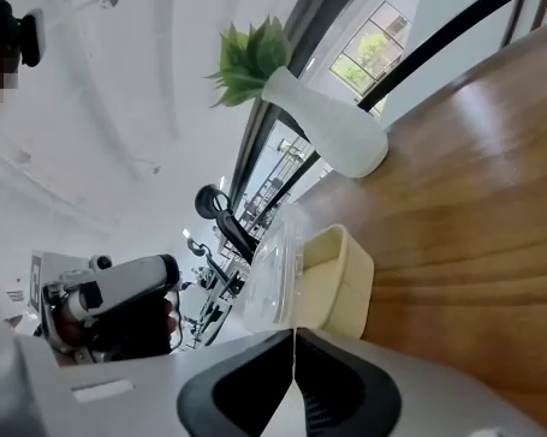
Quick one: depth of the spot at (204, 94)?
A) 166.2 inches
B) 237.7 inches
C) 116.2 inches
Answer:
A
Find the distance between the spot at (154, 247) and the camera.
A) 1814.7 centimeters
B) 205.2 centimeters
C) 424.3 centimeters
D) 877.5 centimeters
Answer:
C
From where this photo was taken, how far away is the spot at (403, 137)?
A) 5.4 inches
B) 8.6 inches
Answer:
B
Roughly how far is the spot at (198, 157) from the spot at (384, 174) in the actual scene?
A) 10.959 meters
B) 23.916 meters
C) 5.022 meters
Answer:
C
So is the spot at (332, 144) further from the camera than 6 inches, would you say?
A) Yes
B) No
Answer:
A
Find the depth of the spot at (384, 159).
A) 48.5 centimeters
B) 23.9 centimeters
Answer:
B
